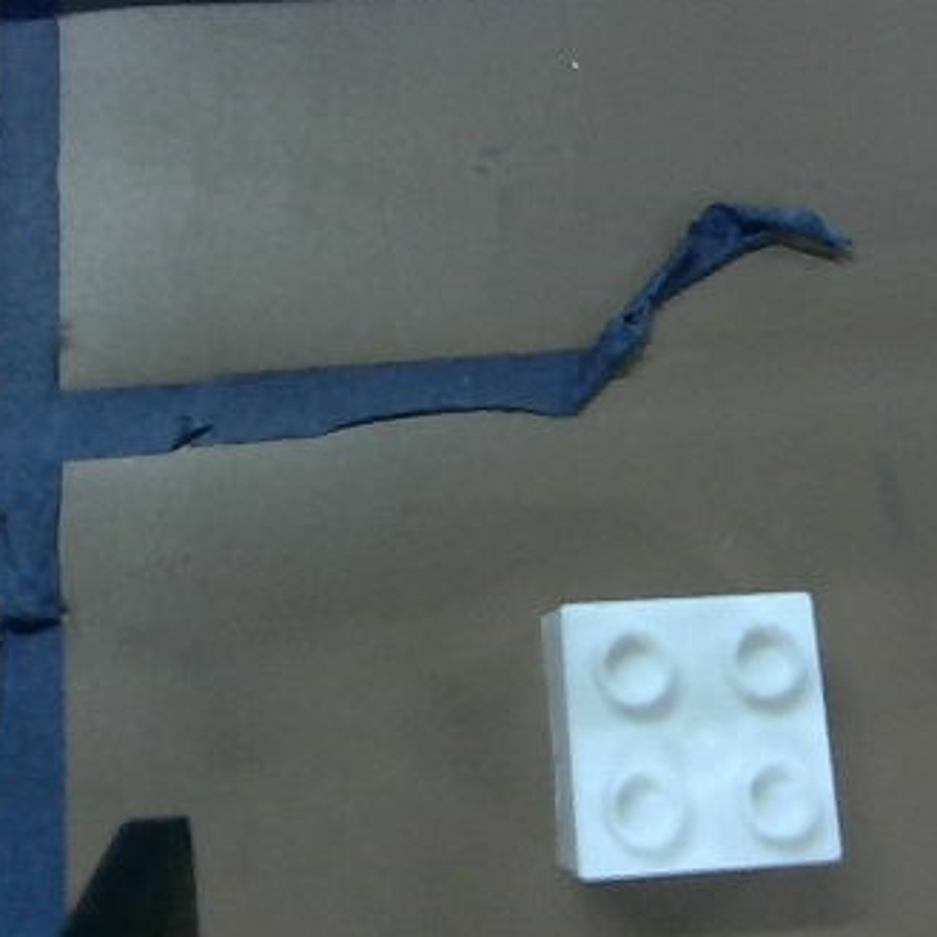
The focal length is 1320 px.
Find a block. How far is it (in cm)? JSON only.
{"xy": [687, 702], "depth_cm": 16.2}
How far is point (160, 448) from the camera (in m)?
0.184
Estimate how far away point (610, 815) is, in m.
0.157
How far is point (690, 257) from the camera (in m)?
0.197
